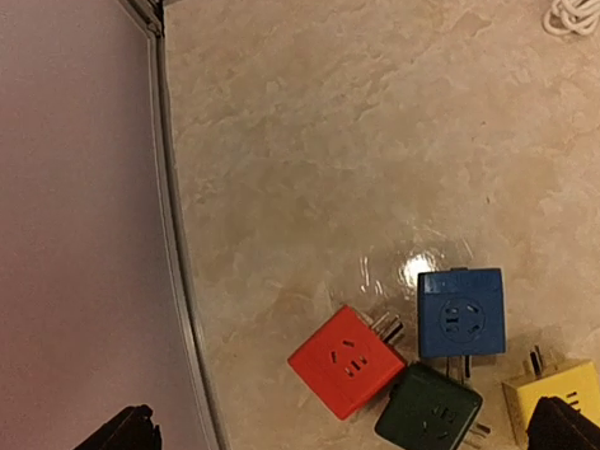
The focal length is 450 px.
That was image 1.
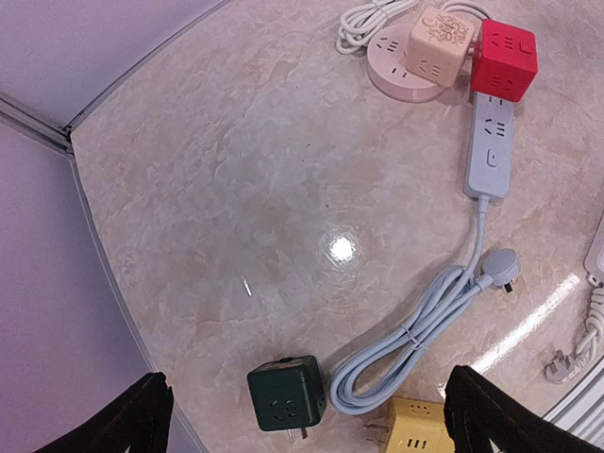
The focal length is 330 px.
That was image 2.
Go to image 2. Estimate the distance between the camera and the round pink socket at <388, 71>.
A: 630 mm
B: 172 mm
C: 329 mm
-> C: 329 mm
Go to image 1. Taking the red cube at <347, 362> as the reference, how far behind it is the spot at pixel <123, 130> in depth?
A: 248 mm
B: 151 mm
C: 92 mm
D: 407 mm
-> B: 151 mm
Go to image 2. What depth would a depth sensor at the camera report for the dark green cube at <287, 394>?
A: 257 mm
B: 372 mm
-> A: 257 mm
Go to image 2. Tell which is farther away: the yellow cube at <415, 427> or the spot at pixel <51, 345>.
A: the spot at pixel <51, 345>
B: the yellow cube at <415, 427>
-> A: the spot at pixel <51, 345>
